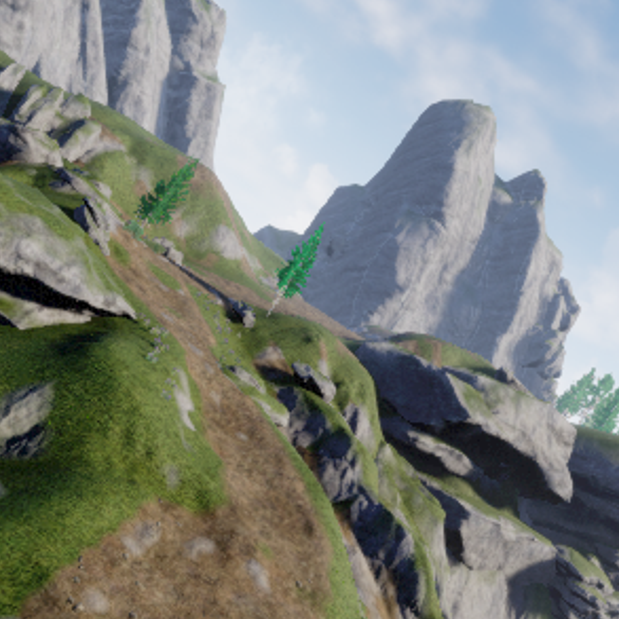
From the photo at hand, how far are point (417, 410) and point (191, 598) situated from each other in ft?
150

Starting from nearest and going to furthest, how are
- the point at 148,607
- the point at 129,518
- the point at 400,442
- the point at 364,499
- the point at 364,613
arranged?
the point at 148,607 < the point at 129,518 < the point at 364,613 < the point at 364,499 < the point at 400,442

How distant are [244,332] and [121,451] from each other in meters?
31.6

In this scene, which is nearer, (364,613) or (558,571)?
(364,613)

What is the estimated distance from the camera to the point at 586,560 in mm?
76422

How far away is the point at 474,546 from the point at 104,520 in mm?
51326

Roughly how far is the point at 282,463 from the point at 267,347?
21864mm

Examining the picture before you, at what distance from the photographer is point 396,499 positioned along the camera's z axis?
56941 mm

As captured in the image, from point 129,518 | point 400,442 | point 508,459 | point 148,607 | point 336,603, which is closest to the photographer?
point 148,607

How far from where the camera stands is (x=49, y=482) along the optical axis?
2654 centimetres

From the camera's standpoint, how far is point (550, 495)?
242 ft

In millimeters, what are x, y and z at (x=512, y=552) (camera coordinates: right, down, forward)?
(21241, 25475, 71236)

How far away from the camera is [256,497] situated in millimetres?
34704

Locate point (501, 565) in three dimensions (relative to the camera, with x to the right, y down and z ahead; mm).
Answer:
(20204, 26898, 71481)

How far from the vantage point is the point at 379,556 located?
144 ft

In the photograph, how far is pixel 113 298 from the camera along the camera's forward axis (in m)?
41.5

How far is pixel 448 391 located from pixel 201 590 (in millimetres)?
46396

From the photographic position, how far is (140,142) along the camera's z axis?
260 ft

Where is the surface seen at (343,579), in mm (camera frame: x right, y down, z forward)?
(1675, 13477, 33771)

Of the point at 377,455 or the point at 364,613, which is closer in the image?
the point at 364,613

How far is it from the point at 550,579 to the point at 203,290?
163ft

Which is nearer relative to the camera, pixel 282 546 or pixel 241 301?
pixel 282 546

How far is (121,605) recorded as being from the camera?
2248 centimetres
